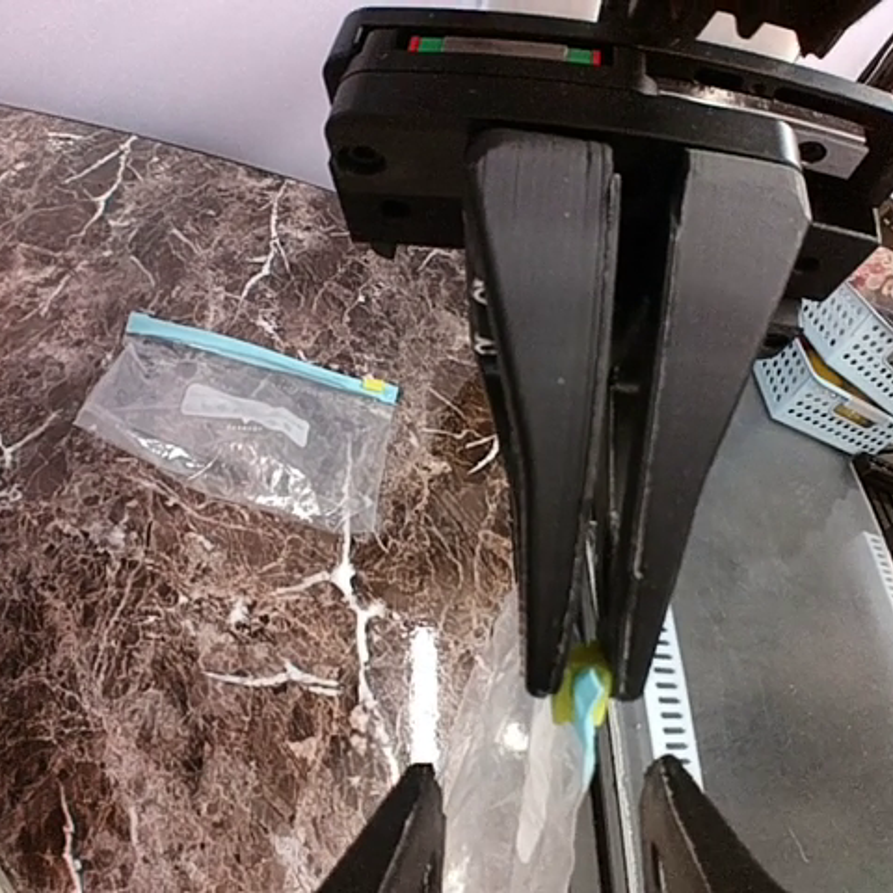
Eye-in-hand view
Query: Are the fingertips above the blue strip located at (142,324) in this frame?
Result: no
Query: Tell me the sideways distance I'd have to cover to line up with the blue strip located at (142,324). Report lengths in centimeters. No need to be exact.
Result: 27 cm left
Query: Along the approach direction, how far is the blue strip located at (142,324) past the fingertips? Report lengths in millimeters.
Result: approx. 312 mm
